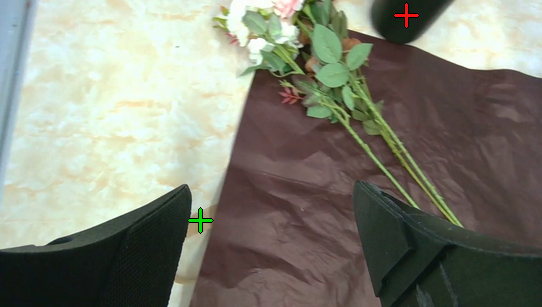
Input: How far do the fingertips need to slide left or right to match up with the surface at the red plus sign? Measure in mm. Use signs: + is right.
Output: 191
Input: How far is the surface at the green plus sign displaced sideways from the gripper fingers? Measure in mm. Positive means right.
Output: -98
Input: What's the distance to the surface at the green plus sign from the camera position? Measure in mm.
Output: 355
